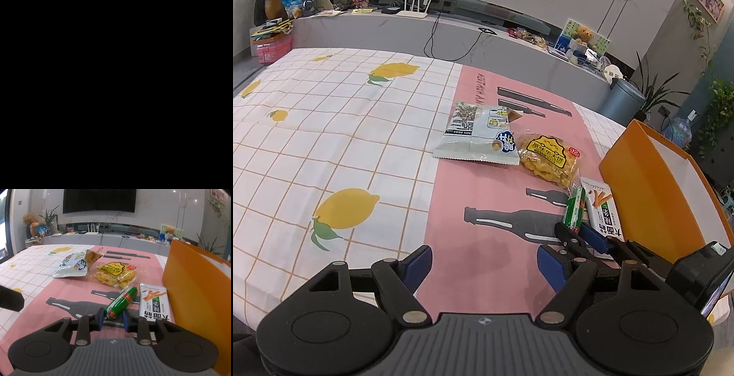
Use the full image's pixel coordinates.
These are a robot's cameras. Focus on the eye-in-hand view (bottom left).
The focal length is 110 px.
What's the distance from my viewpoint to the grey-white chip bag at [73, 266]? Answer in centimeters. I'd estimate 22 centimeters.
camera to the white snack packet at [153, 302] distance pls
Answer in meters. Maybe 0.18 meters.
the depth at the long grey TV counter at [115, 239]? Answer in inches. That's 53 inches.
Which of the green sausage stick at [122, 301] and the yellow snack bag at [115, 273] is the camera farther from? It would be the yellow snack bag.
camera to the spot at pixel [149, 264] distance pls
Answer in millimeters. That's 343 millimeters.
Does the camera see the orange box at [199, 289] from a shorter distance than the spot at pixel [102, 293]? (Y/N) Y
